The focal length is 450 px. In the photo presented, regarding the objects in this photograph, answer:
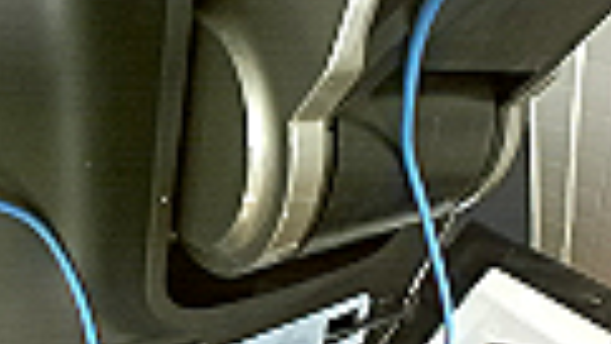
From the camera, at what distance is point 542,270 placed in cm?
86.2

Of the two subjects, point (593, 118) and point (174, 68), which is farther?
point (593, 118)

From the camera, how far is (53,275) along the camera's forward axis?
0.202 meters

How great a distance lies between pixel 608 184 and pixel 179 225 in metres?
1.448

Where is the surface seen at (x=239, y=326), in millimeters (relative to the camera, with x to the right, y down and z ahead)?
(-44, 103, 296)

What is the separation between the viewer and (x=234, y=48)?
0.165 metres

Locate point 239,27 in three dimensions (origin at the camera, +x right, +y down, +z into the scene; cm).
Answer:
(-2.5, -5.3, 16.8)

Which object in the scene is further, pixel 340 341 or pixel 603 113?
pixel 603 113

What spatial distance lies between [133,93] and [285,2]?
0.074 metres

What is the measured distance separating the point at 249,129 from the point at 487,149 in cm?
14.0

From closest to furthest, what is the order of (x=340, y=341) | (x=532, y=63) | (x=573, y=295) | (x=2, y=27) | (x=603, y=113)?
(x=2, y=27) → (x=532, y=63) → (x=340, y=341) → (x=573, y=295) → (x=603, y=113)

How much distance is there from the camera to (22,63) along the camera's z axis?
0.173 metres

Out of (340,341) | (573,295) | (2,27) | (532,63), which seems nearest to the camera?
(2,27)

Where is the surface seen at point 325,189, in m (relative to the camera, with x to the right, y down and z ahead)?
(0.007, 0.007, 0.171)

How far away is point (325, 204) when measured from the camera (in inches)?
6.89

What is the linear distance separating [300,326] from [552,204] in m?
1.476

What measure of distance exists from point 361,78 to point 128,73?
0.096 metres

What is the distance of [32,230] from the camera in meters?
0.190

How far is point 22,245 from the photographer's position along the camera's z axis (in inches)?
7.42

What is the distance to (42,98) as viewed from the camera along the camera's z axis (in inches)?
7.11

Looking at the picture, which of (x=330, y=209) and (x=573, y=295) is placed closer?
(x=330, y=209)

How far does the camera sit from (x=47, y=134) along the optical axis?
0.609ft

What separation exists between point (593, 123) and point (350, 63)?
1.320 metres
